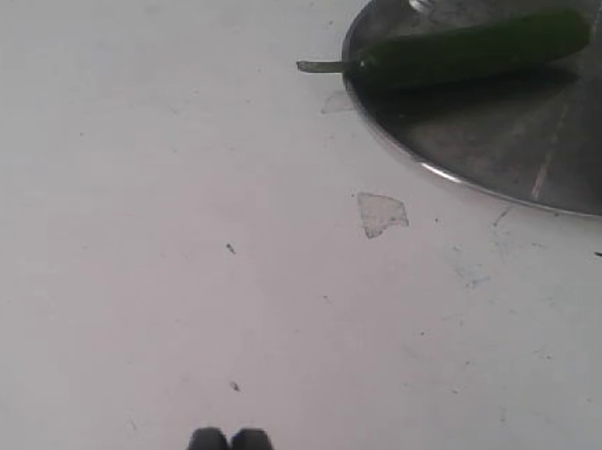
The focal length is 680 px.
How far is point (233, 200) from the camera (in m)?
0.322
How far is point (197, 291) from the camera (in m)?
0.283
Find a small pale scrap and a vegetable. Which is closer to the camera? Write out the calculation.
Small pale scrap: pixel (383, 213), depth ~ 30.5 cm
Vegetable: pixel (464, 50), depth ~ 35.1 cm
Depths: 30.5 < 35.1
Answer: small pale scrap
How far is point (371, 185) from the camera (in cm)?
32.0
